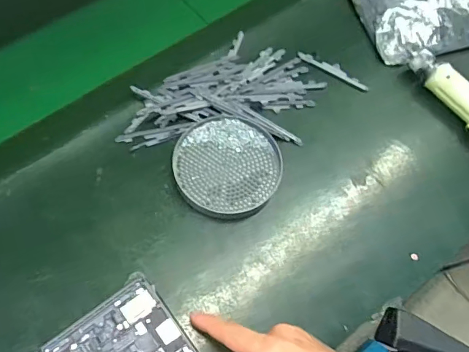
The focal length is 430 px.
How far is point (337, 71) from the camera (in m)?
0.53
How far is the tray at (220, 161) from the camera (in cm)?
47.2
